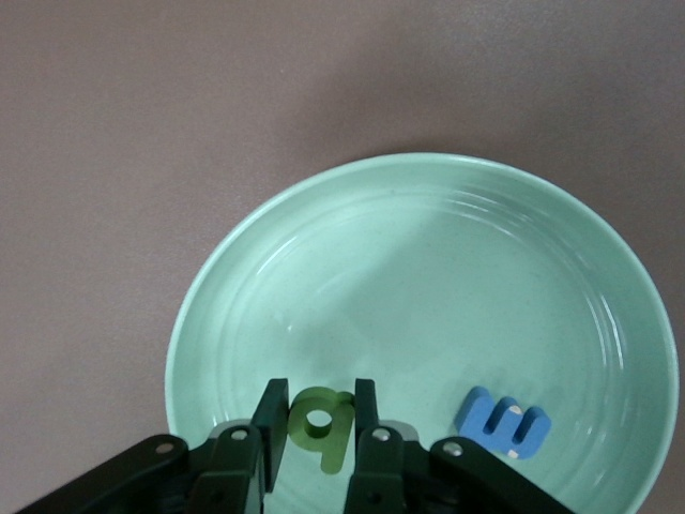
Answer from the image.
Find the distance between the green lowercase letter near [323, 425] and the camera.
6.3 inches.
How much larger is the depth of pixel [141, 215] than that of pixel [328, 425]?
Close to 1.0 inches.
In the actual world, pixel [422, 392] is how far from the green lowercase letter near [323, 425]?
Roughly 2.0 inches in a straight line.
what depth is pixel [422, 392] at
7.3 inches, roughly.
What distance is the green plate near [428, 269] from the camera at?
I'd say 6.9 inches.
